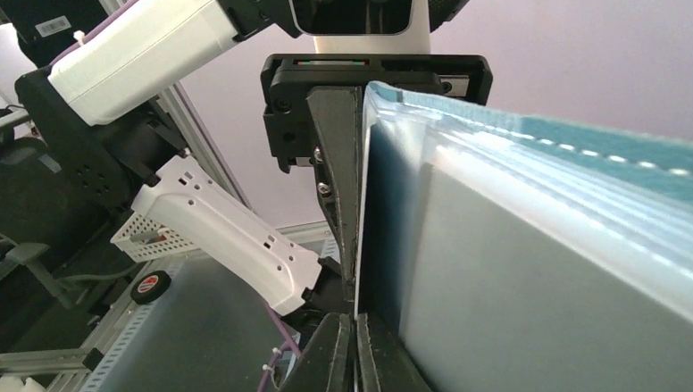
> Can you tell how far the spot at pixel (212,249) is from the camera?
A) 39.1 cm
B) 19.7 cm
A)
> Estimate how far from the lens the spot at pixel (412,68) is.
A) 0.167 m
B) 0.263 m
A)
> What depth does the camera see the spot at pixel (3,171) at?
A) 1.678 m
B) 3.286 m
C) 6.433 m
A)
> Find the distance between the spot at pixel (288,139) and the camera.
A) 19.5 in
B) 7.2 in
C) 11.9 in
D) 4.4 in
B)
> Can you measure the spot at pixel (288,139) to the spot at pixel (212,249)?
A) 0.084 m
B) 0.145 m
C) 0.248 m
C)
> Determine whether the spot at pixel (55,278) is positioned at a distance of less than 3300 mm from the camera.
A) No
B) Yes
B)
